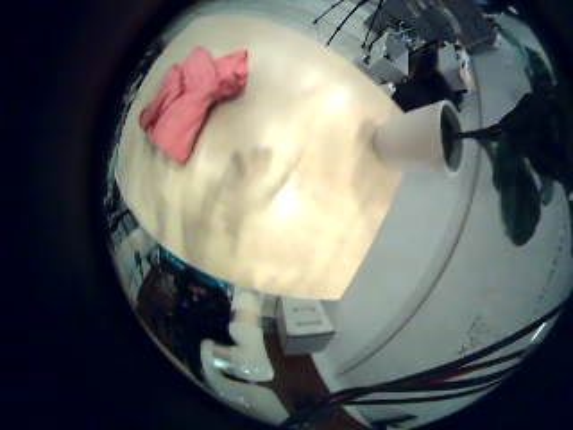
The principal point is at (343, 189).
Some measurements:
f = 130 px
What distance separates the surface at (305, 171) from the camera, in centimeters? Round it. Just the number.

33

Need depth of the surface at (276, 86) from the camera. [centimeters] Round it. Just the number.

26

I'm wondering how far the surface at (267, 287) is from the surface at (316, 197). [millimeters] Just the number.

323

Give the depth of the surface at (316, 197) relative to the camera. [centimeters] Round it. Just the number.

35

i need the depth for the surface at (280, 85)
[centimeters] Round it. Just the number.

26

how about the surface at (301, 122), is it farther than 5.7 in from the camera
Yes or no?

yes

